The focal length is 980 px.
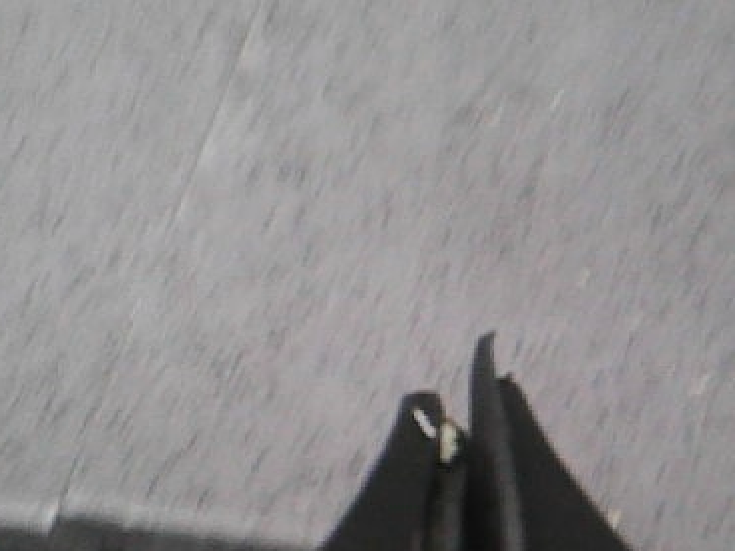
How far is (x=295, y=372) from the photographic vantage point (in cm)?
28.3

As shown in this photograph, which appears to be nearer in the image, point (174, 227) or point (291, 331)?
point (291, 331)

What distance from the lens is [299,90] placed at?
1.109 ft

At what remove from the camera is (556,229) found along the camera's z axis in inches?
12.02

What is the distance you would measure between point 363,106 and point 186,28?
0.07 metres

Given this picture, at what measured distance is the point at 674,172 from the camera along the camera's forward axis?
316 mm

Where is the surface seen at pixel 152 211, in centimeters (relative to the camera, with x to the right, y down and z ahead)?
(-6.7, -2.0, 31.3)

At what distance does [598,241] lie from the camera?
302 mm

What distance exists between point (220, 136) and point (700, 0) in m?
0.19

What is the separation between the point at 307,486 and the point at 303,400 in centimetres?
2.4

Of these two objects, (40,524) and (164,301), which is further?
(164,301)

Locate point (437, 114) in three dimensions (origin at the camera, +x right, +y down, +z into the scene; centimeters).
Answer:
(2.4, -5.5, 33.1)

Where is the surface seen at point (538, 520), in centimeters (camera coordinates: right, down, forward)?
(1.5, 2.1, 8.4)

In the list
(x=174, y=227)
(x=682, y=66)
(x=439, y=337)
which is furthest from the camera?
(x=682, y=66)

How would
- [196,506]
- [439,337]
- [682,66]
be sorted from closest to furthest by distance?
[196,506]
[439,337]
[682,66]

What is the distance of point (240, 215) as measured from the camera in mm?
311

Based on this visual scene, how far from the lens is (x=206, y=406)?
278mm

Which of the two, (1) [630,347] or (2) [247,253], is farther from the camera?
(2) [247,253]

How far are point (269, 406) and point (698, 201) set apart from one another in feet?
0.49

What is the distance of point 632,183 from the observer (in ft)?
1.03

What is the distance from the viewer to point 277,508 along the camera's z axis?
263 mm

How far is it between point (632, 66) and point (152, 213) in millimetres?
173

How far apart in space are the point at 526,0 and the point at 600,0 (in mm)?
28
